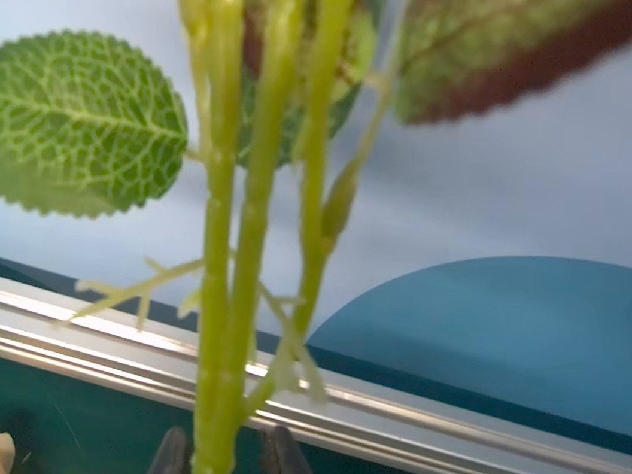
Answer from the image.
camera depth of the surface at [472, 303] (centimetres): 25
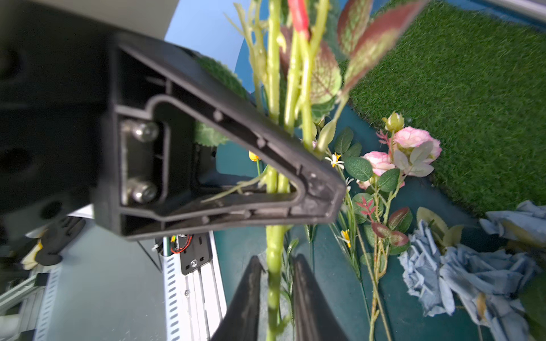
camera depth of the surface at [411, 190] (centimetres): 33
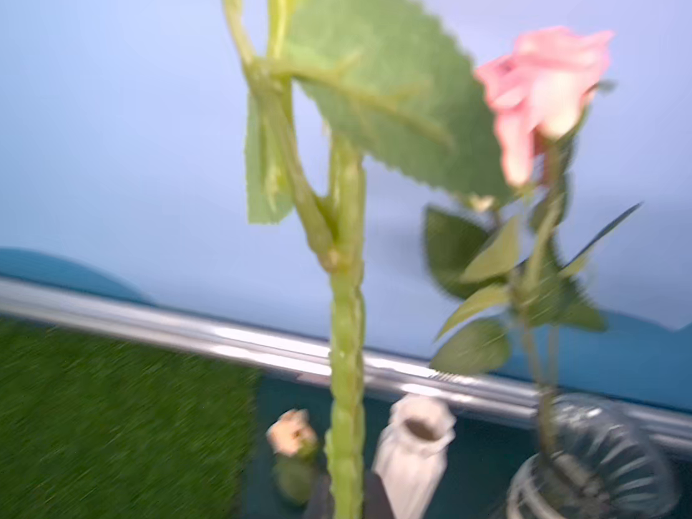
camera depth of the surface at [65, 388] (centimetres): 53
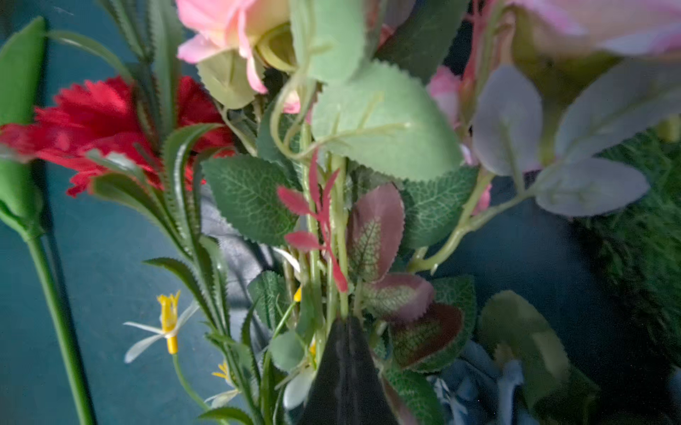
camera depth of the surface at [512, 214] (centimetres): 12
